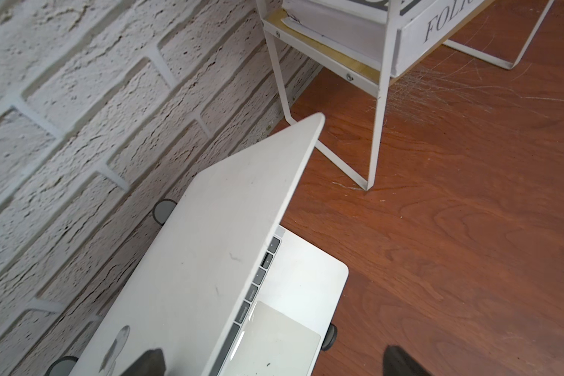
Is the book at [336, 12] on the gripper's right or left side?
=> Looks like right.
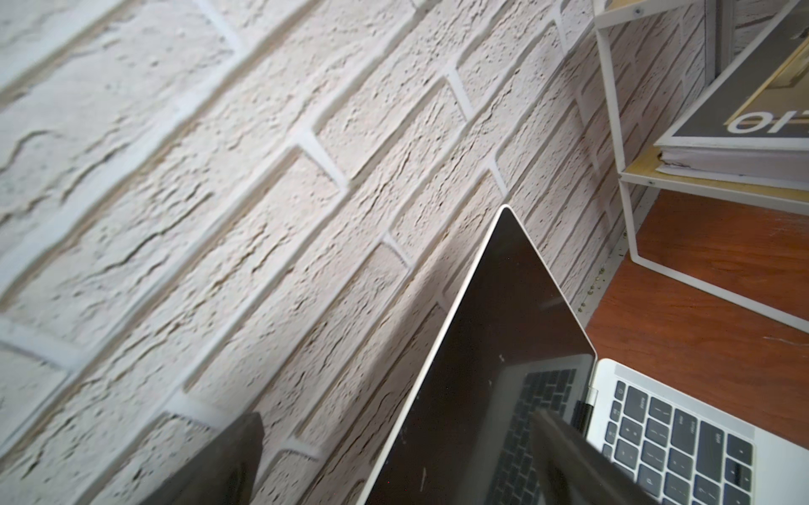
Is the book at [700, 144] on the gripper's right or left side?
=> Looks like right.
